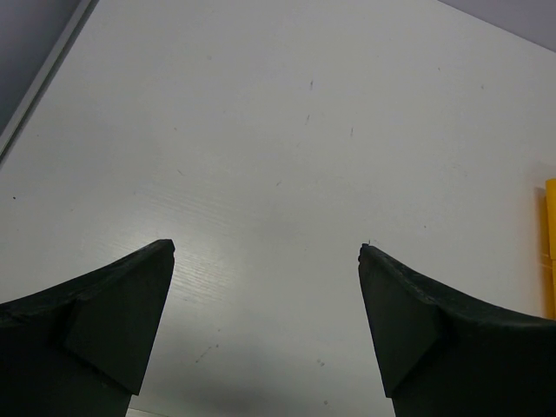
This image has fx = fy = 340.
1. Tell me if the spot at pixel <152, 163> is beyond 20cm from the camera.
Yes.
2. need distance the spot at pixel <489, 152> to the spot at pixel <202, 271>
~45.5cm.
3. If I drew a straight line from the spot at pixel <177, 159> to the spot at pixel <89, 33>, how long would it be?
~19.8cm.
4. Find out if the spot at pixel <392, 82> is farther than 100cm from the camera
No.
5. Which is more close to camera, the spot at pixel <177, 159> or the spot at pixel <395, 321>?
The spot at pixel <395, 321>.
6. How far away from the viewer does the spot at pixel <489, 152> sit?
~51.4cm.
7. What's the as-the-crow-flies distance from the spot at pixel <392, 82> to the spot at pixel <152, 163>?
~36.2cm.
